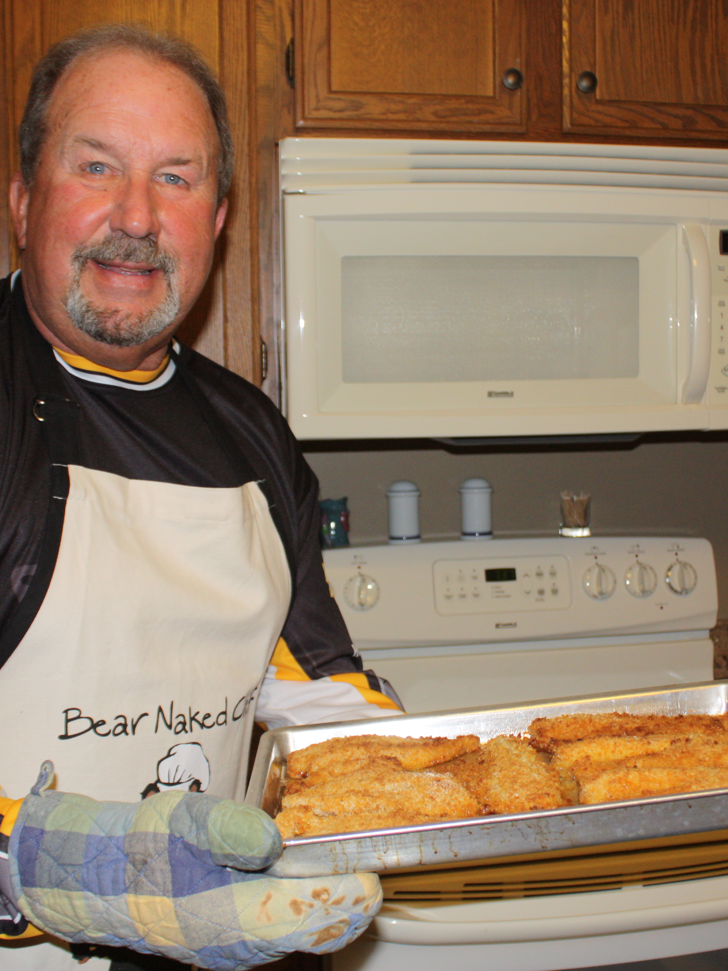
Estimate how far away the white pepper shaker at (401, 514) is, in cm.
197.1
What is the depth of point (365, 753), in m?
1.020
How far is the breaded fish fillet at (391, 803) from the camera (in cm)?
89.0
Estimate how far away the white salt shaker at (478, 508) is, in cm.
199.5
